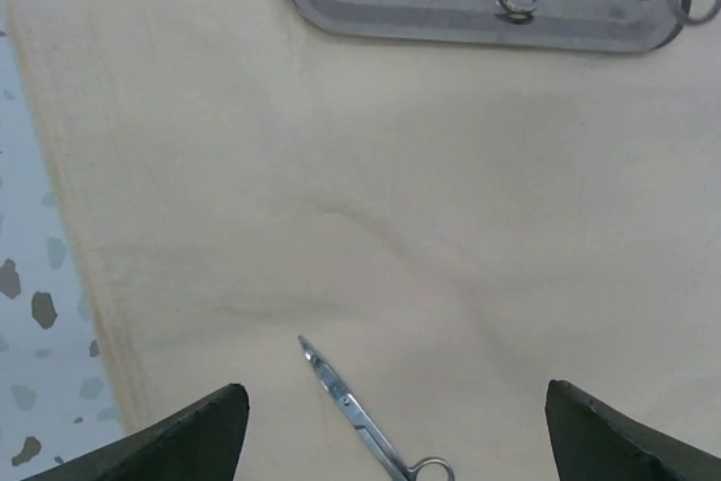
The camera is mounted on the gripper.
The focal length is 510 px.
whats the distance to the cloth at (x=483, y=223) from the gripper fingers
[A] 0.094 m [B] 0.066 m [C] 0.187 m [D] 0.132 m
[C]
